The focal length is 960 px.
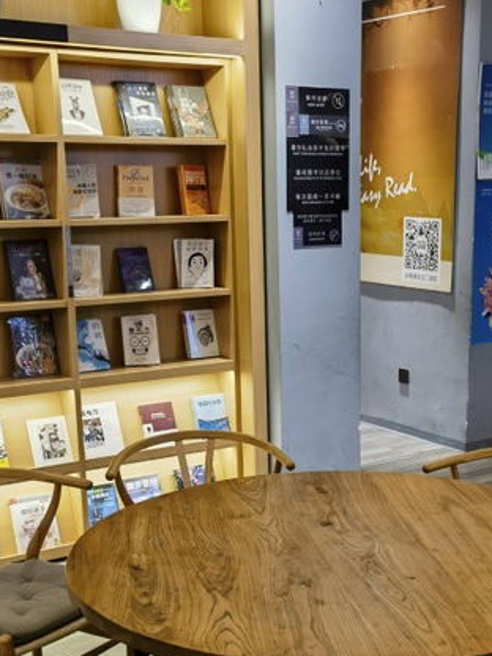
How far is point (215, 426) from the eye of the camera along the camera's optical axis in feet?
14.4

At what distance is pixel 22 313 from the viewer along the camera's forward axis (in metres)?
4.09

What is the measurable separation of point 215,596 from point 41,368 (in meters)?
2.30

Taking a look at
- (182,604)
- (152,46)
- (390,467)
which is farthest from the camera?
(390,467)

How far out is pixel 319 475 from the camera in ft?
9.08

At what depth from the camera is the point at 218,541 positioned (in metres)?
2.23

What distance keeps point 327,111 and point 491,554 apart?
2565mm

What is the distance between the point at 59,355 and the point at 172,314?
1.94 ft

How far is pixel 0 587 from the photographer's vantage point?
2.70 metres

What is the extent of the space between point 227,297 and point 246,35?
109 cm

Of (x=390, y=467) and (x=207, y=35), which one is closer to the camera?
(x=207, y=35)

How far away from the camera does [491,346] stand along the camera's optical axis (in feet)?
18.4

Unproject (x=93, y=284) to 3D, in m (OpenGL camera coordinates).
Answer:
(-0.63, 0.18, -4.14)

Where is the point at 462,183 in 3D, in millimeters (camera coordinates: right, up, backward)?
(1222, 808, -5457)

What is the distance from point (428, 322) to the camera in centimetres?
580

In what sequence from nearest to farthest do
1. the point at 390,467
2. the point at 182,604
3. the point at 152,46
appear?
the point at 182,604 → the point at 152,46 → the point at 390,467

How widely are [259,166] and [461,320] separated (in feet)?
6.41

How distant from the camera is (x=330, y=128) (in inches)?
167

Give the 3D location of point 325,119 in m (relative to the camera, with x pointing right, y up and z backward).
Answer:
(0.34, 0.89, -4.22)

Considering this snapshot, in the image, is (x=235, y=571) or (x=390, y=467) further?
(x=390, y=467)

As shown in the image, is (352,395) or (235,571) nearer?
(235,571)

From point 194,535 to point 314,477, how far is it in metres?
0.58

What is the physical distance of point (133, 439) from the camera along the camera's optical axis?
14.3 ft
